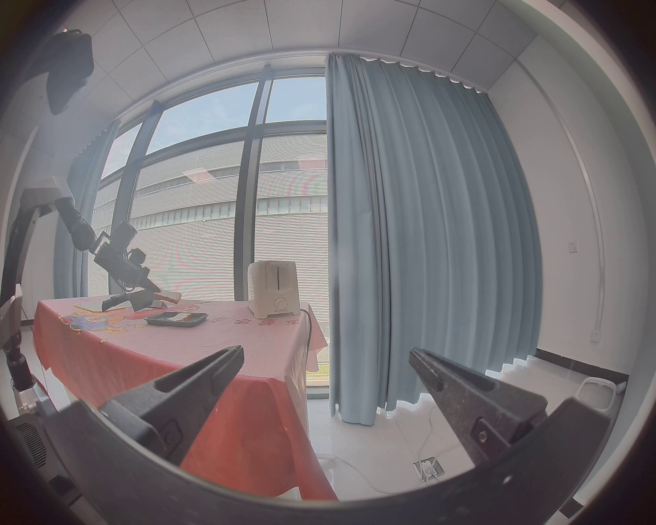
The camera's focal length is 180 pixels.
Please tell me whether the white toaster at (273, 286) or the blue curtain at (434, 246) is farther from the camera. blue curtain
